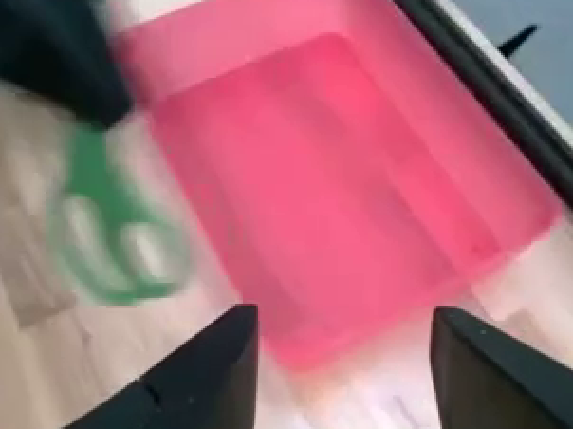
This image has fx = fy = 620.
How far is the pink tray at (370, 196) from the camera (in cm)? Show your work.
Physical size ≈ 19.4 cm
Edge pixels: (196, 214), (454, 76)
Size in pixels = √((454 - 196)² + (214 - 76)²) = 293 px
Depth = focal length × physical size / size in pixels = 620 × 19.4 / 293 = 41.1 cm
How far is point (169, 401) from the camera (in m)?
0.069
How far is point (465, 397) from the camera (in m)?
0.089
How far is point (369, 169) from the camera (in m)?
0.441
